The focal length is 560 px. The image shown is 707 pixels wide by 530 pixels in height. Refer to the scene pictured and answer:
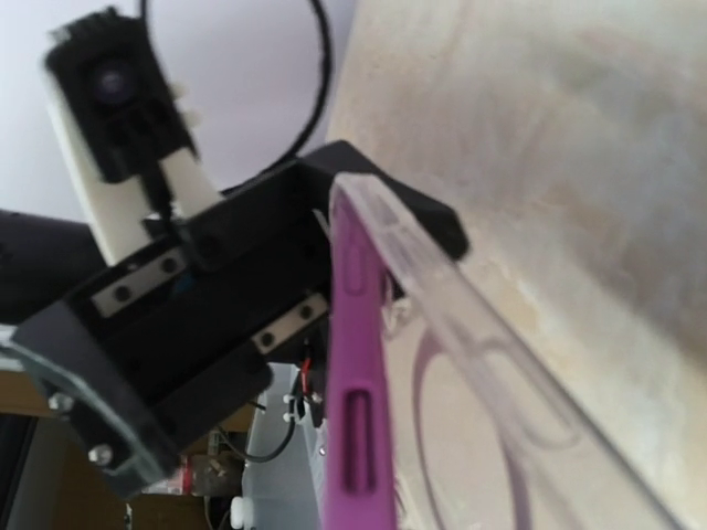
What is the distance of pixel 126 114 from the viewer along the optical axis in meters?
0.17

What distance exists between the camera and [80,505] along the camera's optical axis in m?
4.46

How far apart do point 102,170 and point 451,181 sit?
197 millimetres

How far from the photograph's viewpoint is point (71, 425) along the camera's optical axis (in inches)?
6.25

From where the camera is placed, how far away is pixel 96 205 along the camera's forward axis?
7.65 inches

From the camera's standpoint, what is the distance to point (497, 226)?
26.0 centimetres

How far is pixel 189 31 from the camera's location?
59.0 centimetres

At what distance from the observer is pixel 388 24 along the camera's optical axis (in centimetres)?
45.6

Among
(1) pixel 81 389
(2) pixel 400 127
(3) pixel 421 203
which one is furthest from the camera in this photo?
(2) pixel 400 127

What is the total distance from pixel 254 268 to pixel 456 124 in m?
0.16

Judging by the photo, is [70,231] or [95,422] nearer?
[95,422]

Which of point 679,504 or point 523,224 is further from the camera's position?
point 523,224

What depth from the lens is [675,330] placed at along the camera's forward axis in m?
0.15

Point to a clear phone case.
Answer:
[476, 343]

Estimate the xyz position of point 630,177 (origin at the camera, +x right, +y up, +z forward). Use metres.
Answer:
(0.096, 0.030, 0.178)

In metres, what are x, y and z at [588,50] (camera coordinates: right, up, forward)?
(0.094, 0.085, 0.203)

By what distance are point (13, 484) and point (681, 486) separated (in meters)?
4.81

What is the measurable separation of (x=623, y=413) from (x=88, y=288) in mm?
188
